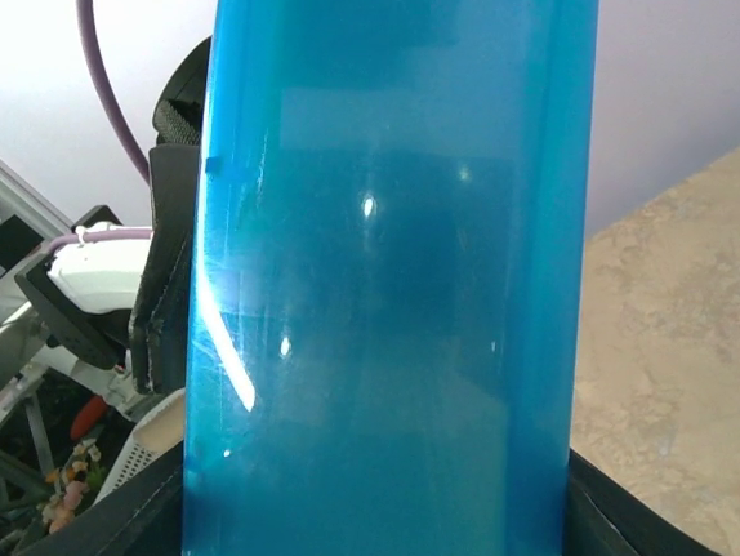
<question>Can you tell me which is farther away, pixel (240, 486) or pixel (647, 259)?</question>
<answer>Pixel (647, 259)</answer>
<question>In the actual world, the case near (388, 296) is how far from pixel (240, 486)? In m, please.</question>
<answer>0.036 meters</answer>
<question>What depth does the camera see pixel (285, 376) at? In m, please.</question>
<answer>0.075 meters</answer>
